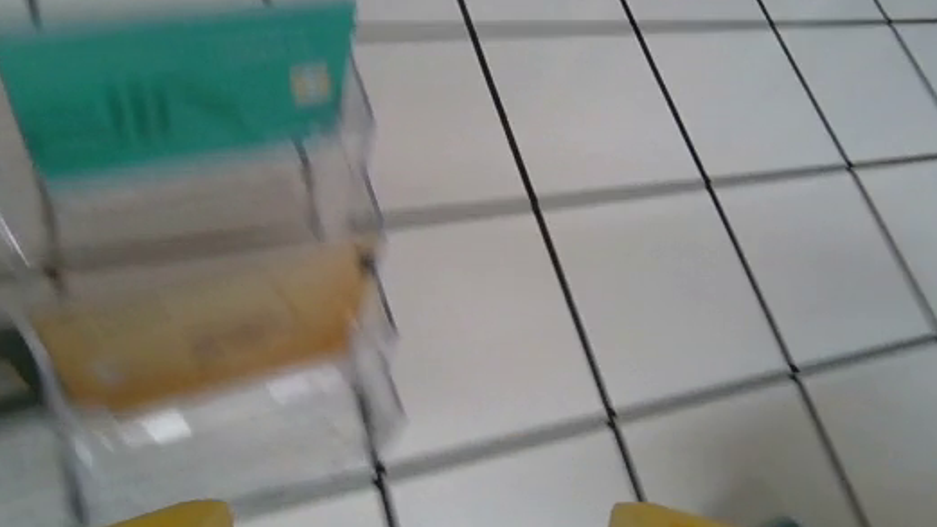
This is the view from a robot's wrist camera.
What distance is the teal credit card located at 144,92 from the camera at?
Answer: 7.0 in
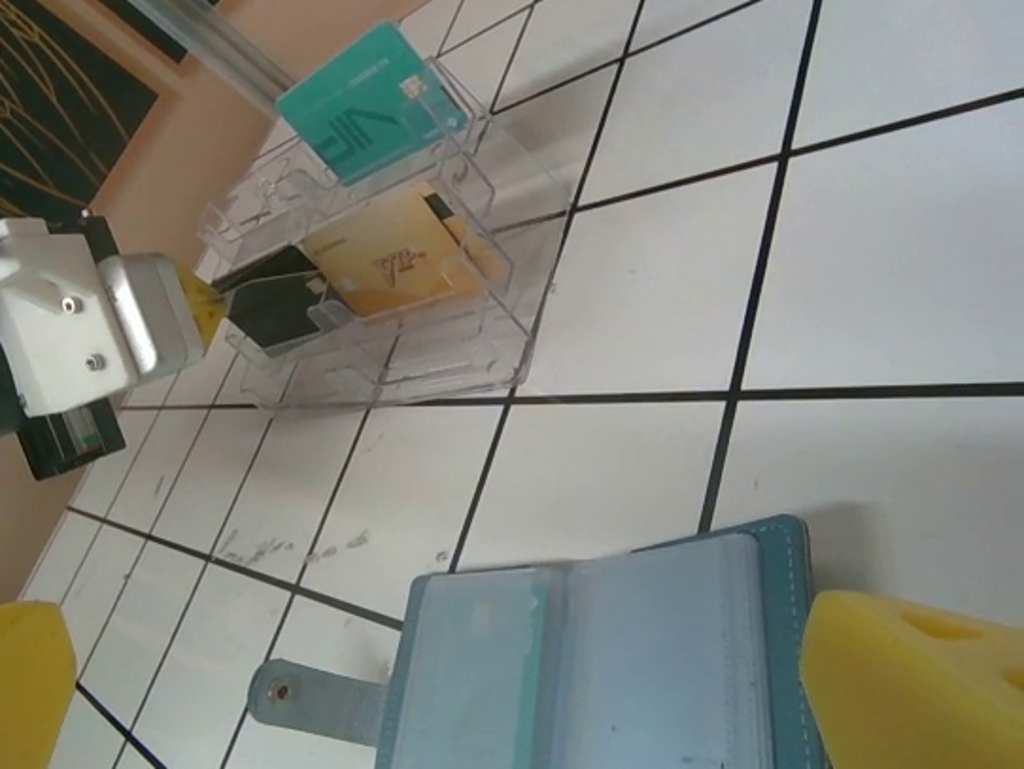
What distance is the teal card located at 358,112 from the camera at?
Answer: 13.1 in
